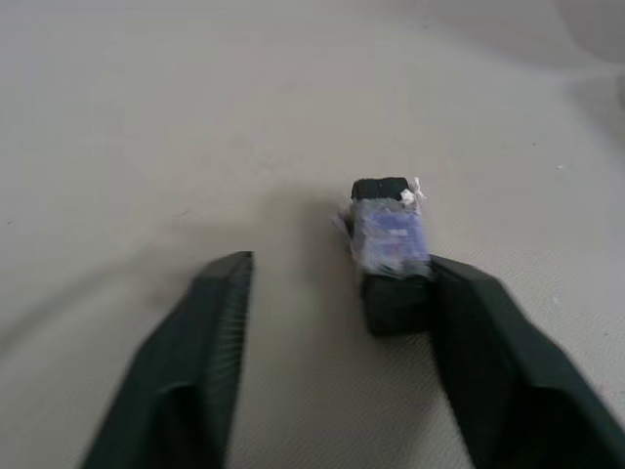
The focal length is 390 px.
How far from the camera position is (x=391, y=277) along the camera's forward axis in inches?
3.47

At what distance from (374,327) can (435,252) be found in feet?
0.100

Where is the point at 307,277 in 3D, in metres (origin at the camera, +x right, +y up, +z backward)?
(-0.001, -0.011, -0.105)

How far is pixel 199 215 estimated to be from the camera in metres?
0.116

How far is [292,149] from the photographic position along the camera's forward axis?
0.130 m

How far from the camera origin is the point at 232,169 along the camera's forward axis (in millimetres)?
125

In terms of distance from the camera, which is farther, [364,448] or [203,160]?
[203,160]

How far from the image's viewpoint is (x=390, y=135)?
5.25 inches

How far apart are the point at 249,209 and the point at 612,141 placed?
0.134 meters

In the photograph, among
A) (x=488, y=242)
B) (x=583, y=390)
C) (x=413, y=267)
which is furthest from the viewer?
(x=488, y=242)

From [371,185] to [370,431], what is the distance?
60 mm

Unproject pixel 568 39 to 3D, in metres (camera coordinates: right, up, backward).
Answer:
(0.115, 0.089, -0.169)

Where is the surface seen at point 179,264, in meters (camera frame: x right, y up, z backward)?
(-0.037, -0.007, -0.107)

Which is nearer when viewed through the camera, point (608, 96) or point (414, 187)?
point (414, 187)

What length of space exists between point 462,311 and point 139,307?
0.256 feet

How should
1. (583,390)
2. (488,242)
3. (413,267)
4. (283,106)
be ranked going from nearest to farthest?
(583,390), (413,267), (488,242), (283,106)

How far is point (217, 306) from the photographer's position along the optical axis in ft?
0.234

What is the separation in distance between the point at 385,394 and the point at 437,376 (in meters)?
0.013

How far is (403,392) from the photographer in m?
0.087

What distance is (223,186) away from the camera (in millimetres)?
122

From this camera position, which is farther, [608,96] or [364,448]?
[608,96]

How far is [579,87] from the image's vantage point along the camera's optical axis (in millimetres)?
154

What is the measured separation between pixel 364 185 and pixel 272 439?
0.216 ft
